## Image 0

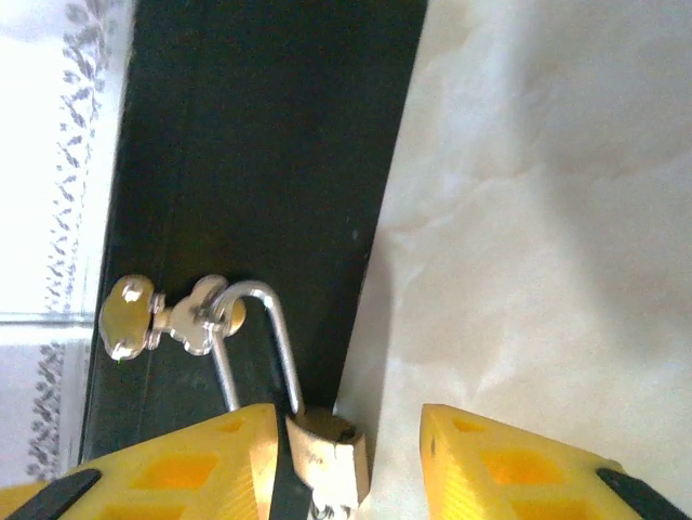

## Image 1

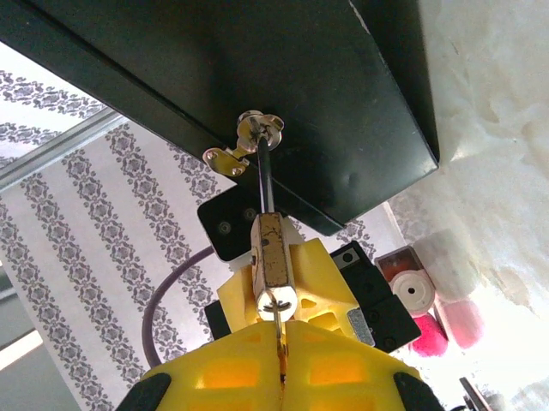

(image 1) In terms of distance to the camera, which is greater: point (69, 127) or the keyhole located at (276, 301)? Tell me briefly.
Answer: I'd go with point (69, 127).
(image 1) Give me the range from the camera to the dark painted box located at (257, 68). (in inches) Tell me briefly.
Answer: It's roughly 5.2 inches from the lens.
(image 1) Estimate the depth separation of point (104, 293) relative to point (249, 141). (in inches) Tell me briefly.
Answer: 26.7 inches, approximately.
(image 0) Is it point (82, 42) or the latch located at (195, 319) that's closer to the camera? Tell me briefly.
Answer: Closer: the latch located at (195, 319)
